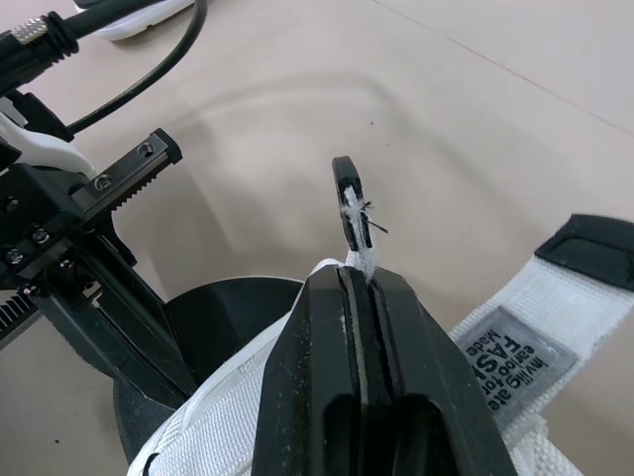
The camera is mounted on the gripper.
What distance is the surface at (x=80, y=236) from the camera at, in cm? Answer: ~13.6 centimeters
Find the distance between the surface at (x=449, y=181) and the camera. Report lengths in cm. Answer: ~18.2 centimeters
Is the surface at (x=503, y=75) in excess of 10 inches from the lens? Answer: No
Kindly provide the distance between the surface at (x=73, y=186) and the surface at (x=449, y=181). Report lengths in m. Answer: ~0.158 meters
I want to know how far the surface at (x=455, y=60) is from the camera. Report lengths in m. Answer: ~0.217 meters
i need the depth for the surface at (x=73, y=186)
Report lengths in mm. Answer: ~144 millimeters
